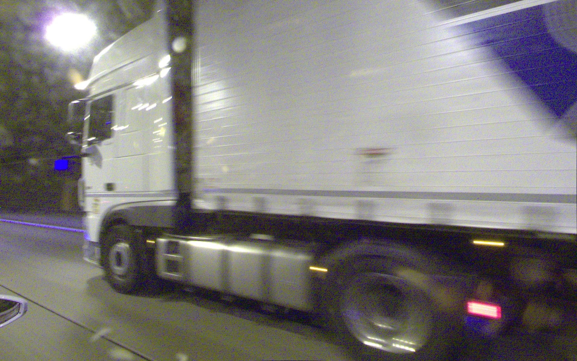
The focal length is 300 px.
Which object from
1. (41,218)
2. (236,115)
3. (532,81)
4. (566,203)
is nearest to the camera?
(566,203)

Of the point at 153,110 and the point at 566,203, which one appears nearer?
the point at 566,203

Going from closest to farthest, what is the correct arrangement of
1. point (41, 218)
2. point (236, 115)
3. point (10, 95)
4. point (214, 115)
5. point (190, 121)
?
1. point (214, 115)
2. point (190, 121)
3. point (236, 115)
4. point (10, 95)
5. point (41, 218)

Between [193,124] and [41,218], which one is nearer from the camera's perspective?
[193,124]

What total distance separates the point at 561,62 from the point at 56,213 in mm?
22678

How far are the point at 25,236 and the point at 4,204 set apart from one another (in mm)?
22765

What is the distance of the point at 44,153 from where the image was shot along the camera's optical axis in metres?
21.7

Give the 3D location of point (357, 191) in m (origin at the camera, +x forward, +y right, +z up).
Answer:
(2.33, 0.54, -0.04)

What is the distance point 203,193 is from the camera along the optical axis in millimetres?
3375

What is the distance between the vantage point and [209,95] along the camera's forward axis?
10.8 feet

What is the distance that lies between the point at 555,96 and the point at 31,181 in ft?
98.4

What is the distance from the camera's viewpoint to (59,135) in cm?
1842

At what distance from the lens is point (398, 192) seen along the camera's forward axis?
217 centimetres

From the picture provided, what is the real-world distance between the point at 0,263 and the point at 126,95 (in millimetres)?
4823

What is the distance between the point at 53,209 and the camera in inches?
778

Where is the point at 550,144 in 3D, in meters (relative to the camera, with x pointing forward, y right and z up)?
(1.78, 1.58, 0.24)

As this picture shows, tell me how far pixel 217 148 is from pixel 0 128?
2113 centimetres

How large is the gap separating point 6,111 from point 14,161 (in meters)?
13.7

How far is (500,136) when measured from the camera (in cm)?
191

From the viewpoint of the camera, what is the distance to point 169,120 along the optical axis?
3.75 metres

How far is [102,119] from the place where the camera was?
4191 millimetres

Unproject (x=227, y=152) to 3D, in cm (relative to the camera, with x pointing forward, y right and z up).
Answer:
(397, -83, 43)

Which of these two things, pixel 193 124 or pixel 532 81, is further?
pixel 193 124
